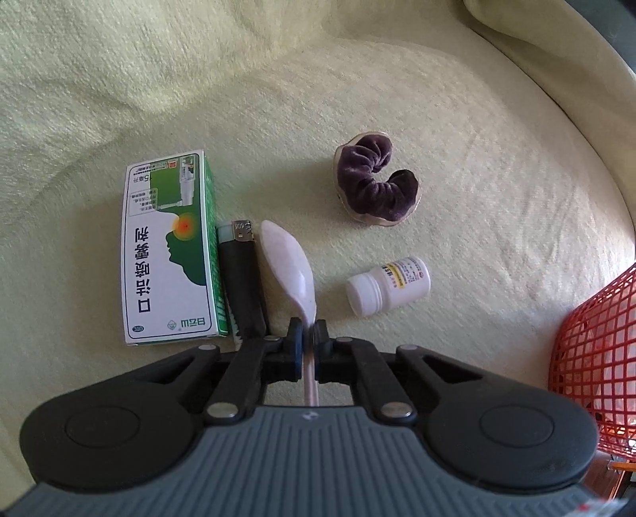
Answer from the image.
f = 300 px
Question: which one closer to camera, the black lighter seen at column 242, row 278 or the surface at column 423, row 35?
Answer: the black lighter seen at column 242, row 278

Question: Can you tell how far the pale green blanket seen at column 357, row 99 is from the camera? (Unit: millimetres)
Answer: 229 mm

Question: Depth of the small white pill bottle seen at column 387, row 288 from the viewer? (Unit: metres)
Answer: 0.161 m

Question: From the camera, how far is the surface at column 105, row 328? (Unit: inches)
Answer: 6.4 in

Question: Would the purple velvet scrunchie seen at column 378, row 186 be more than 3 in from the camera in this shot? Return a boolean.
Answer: true

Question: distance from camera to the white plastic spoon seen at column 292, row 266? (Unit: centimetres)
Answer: 14.5 cm

